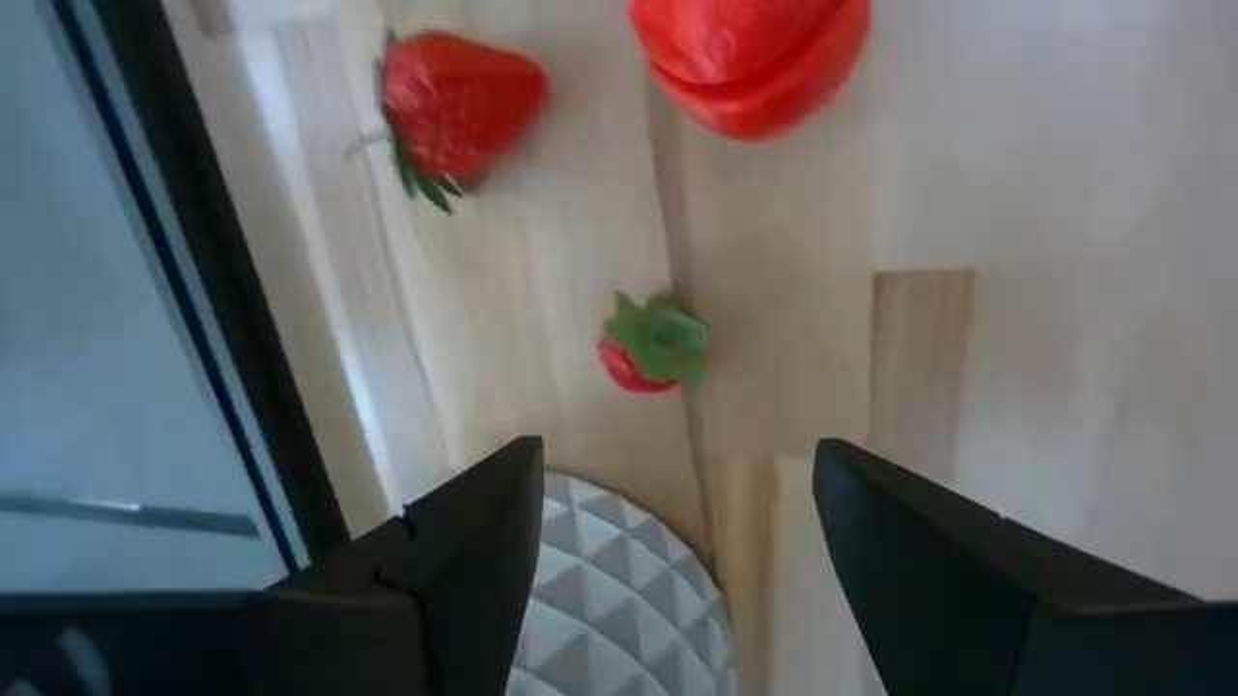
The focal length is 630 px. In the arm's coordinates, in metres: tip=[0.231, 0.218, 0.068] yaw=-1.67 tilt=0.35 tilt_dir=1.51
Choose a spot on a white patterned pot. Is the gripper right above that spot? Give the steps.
White patterned pot: at (623, 594)
Where the gripper would land: (745, 346)
Offset right in the picture ≈ -0.021 m
Offset up in the picture ≈ -0.057 m
Picture right, in the arm's axes = (cos(yaw), sin(yaw)) = (cos(-1.67), sin(-1.67)) = (-0.099, -0.995)
Picture up, in the arm's axes = (-sin(yaw), cos(yaw)) = (0.995, -0.099)
Move = offset right × picture right + offset up × picture up = -0.021 × (-0.099, -0.995) + (-0.057) × (0.995, -0.099) = (-0.055, 0.027) m
Target = tip + move = (0.231, 0.218) + (-0.055, 0.027) = (0.176, 0.245) m
Distance to move = √((-0.055)² + 0.027²) = 0.061 m
Lined up (within 0.02 m)? 0.061 ≥ 0.02, so no
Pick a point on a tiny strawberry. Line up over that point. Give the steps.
Tiny strawberry: at (650, 347)
Where the gripper would land: (745, 346)
Offset right in the picture ≈ -0.020 m
Offset up in the picture ≈ 0.005 m
Picture right, in the arm's axes = (cos(yaw), sin(yaw)) = (cos(-1.67), sin(-1.67)) = (-0.099, -0.995)
Picture up, in the arm's axes = (-sin(yaw), cos(yaw)) = (0.995, -0.099)
Move = offset right × picture right + offset up × picture up = -0.020 × (-0.099, -0.995) + 0.005 × (0.995, -0.099) = (0.007, 0.019) m
Target = tip + move = (0.231, 0.218) + (0.007, 0.019) = (0.238, 0.237) m
Distance to move = √(0.007² + 0.019²) = 0.02025 m
Lined up to begin with (within 0.02 m)? 0.02025 ≥ 0.02, so no
